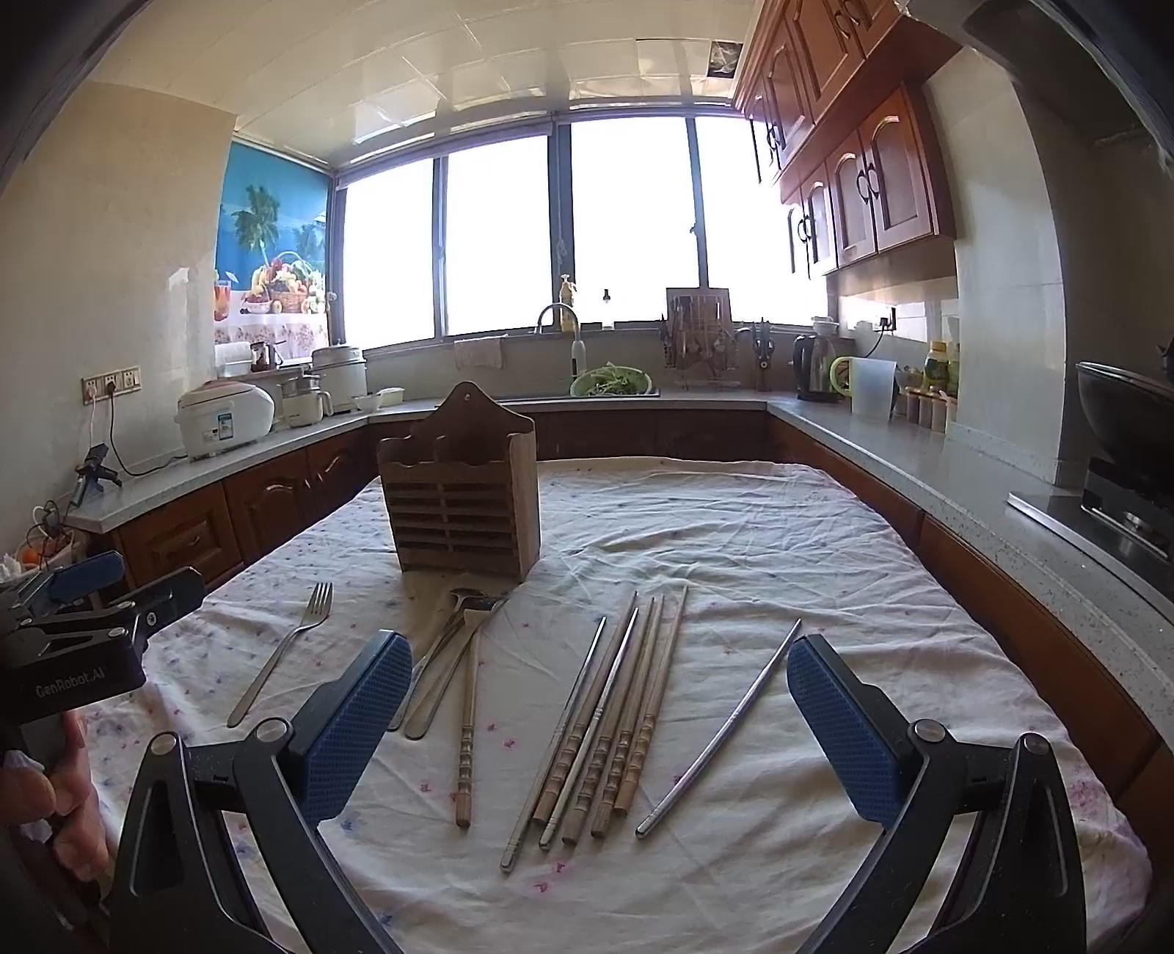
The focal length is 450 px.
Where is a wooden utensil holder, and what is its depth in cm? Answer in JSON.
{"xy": [463, 492], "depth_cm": 40.2}
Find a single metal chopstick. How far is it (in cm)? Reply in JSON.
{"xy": [726, 728], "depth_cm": 23.0}
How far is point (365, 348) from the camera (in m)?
2.14
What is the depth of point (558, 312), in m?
1.90
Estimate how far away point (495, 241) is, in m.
1.97
